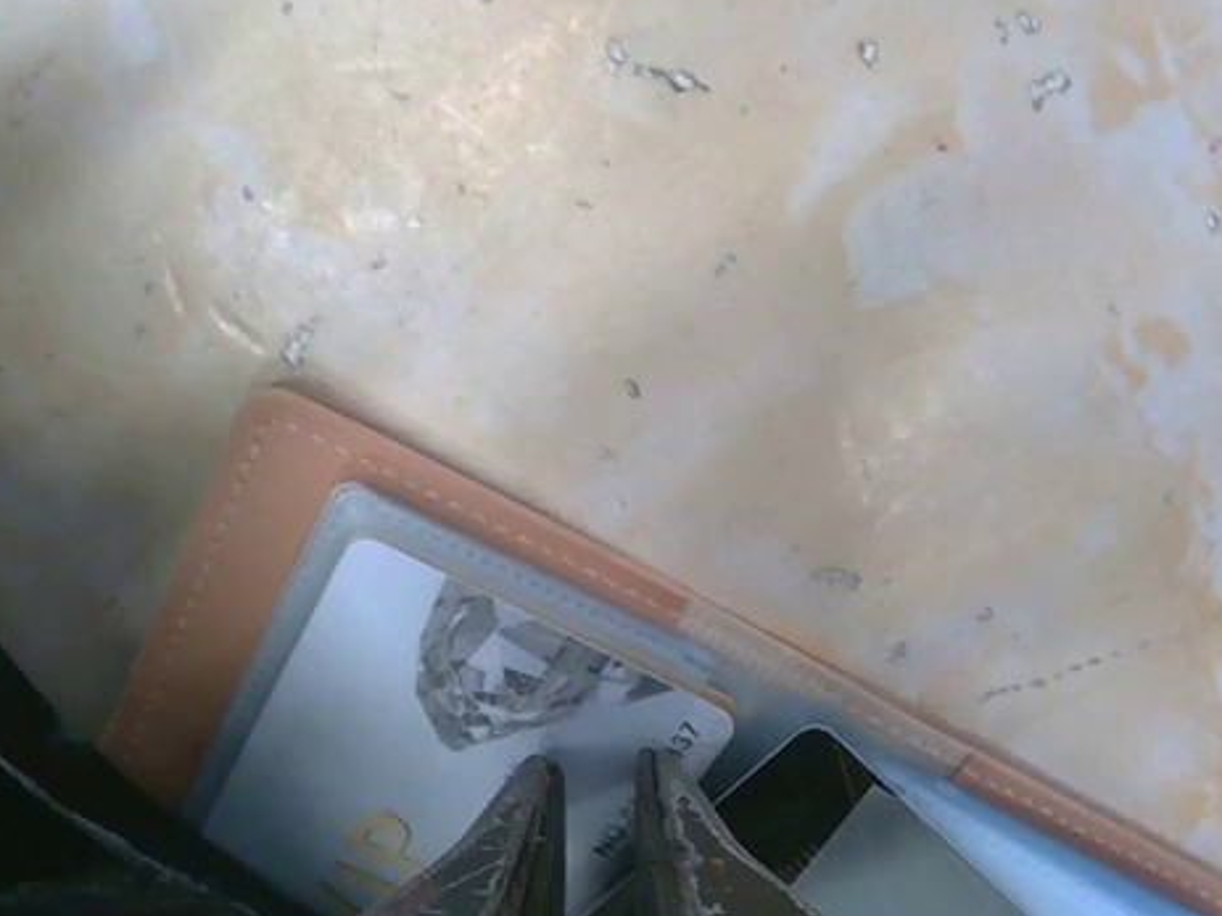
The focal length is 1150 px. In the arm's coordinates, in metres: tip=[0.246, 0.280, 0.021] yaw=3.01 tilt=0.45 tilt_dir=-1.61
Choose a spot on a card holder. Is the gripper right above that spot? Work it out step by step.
Card holder: at (299, 450)
Going straight down, the gripper lands at: (601, 772)
Offset right in the picture ≈ -0.038 m
Offset up in the picture ≈ 0.040 m
Picture right, in the arm's axes = (cos(yaw), sin(yaw)) = (cos(3.01), sin(3.01)) = (-0.991, 0.131)
Picture up, in the arm's axes = (-sin(yaw), cos(yaw)) = (-0.131, -0.991)
Move = offset right × picture right + offset up × picture up = -0.038 × (-0.991, 0.131) + 0.040 × (-0.131, -0.991) = (0.032, -0.045) m
Goal = tip + move = (0.246, 0.280) + (0.032, -0.045) = (0.278, 0.235) m
Distance to move = √(0.032² + (-0.045)²) = 0.055 m
Lined up (within 0.02 m)? 0.055 ≥ 0.02, so no
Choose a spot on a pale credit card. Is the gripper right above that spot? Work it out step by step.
Pale credit card: at (431, 687)
Going straight down, the gripper lands at: (601, 772)
Offset right in the picture ≈ -0.022 m
Offset up in the picture ≈ 0.012 m
Picture right, in the arm's axes = (cos(yaw), sin(yaw)) = (cos(3.01), sin(3.01)) = (-0.991, 0.131)
Picture up, in the arm's axes = (-sin(yaw), cos(yaw)) = (-0.131, -0.991)
Move = offset right × picture right + offset up × picture up = -0.022 × (-0.991, 0.131) + 0.012 × (-0.131, -0.991) = (0.020, -0.015) m
Goal = tip + move = (0.246, 0.280) + (0.020, -0.015) = (0.266, 0.265) m
Distance to move = √(0.020² + (-0.015)²) = 0.025 m
Lined up (within 0.02 m)? 0.025 ≥ 0.02, so no
